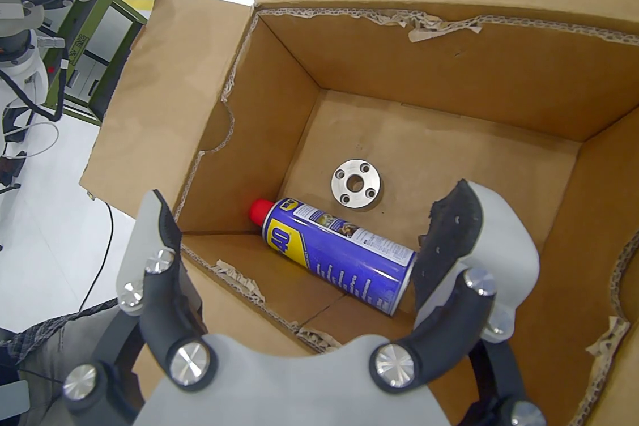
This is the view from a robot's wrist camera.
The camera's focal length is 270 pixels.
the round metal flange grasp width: 6.0 cm
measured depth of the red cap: 33.2 cm
